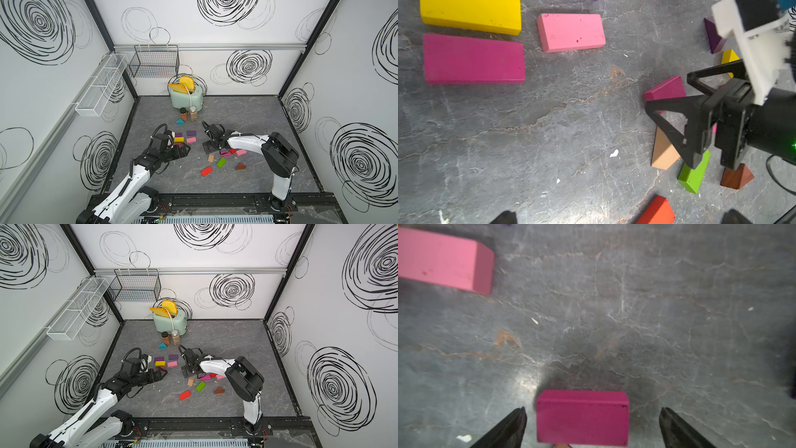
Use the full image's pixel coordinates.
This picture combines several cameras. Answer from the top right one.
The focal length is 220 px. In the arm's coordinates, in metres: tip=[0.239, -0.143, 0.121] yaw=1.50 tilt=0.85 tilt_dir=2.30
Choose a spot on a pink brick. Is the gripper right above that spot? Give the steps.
Pink brick: pixel (571, 32)
Going straight down, the gripper lands at: (534, 172)
Error right in the picture ≈ 0.025 m
Error up in the picture ≈ 0.114 m
Picture right, in the arm's axes = (cos(yaw), sin(yaw)) = (cos(1.50), sin(1.50)) = (0.071, 0.997)
Picture up, in the arm's axes = (-sin(yaw), cos(yaw)) = (-0.997, 0.071)
Move = error right × picture right + error up × picture up = 0.025 × (0.071, 0.997) + 0.114 × (-0.997, 0.071) = (-0.112, 0.033) m
New position = tip + move = (0.239, -0.143) + (-0.112, 0.033) = (0.127, -0.110) m
Distance to move = √((-0.112)² + 0.033²) = 0.117 m
Lined up (within 0.02 m)? 0.117 ≥ 0.02, so no
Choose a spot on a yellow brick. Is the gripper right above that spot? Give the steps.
Yellow brick: pixel (469, 0)
Going straight down, the gripper lands at: (534, 172)
Error right in the picture ≈ -0.053 m
Error up in the picture ≈ 0.120 m
Picture right, in the arm's axes = (cos(yaw), sin(yaw)) = (cos(1.50), sin(1.50)) = (0.071, 0.997)
Picture up, in the arm's axes = (-sin(yaw), cos(yaw)) = (-0.997, 0.071)
Move = error right × picture right + error up × picture up = -0.053 × (0.071, 0.997) + 0.120 × (-0.997, 0.071) = (-0.123, -0.044) m
New position = tip + move = (0.239, -0.143) + (-0.123, -0.044) = (0.116, -0.187) m
Distance to move = √((-0.123)² + (-0.044)²) = 0.131 m
Lined up (within 0.02 m)? 0.131 ≥ 0.02, so no
